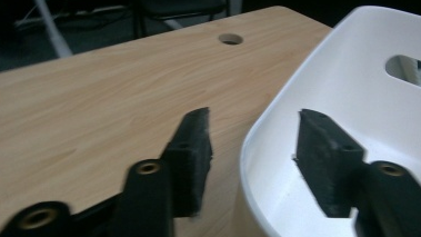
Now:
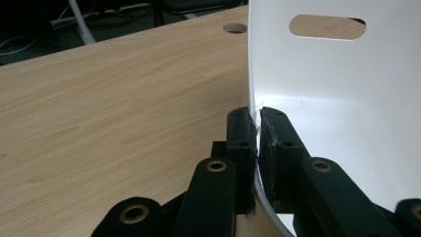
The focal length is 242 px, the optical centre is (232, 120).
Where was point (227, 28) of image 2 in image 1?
[222, 38]
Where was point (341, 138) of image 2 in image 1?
hidden
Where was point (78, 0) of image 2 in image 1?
[47, 1]
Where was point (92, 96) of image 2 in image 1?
[87, 114]
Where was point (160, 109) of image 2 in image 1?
[164, 128]
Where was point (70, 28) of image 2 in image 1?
[37, 30]
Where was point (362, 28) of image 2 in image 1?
hidden
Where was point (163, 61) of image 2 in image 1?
[161, 74]
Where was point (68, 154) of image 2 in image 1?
[67, 182]
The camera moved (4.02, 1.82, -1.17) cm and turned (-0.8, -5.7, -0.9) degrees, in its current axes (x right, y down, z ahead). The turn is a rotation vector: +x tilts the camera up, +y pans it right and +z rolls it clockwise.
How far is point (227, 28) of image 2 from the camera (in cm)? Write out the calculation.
Match in image 1: (222, 38)
Lens distortion: small
Without the rotation = (222, 38) rotated by (0.8, 5.7, 0.9) degrees = (247, 34)
Shift in x = 247 - 227 = 20 px
Pixels from centre = 247 - 232 = 15 px
Depth = (focal length · move right - pixels from centre · move ahead) / shift = (242 · 4.02 - 15 · (-1.17)) / 20 = (972.84 - (-17.55)) / 20 = 990.39 / 20 = 49.5 cm
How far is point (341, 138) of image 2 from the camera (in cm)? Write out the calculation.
Match in image 1: hidden, so can't triangulate
Depth by eye ≈ 28.1 cm
